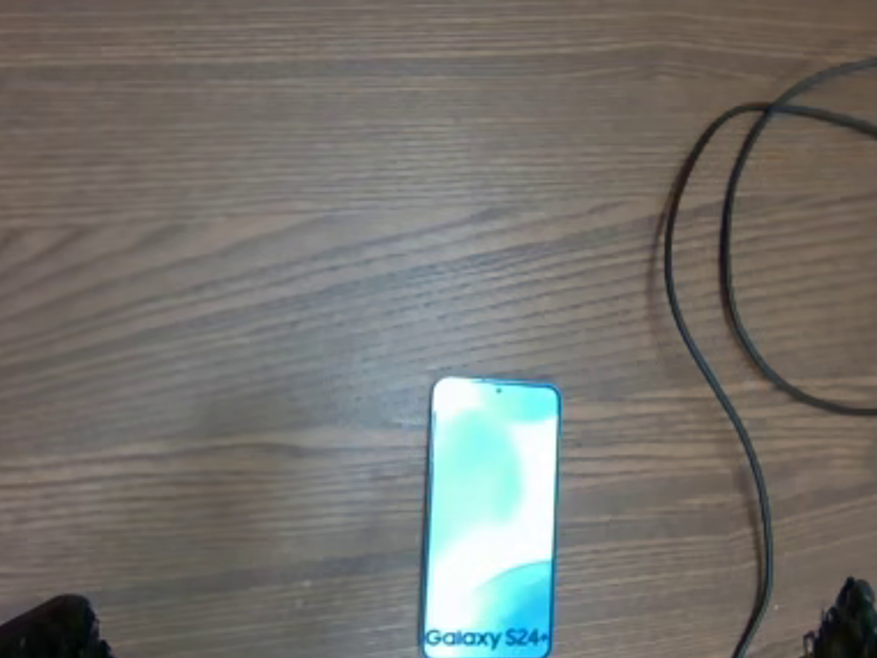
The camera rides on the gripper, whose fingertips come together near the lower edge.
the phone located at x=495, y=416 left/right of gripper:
right
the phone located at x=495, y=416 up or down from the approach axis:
down
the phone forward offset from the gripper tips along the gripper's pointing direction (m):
0.31
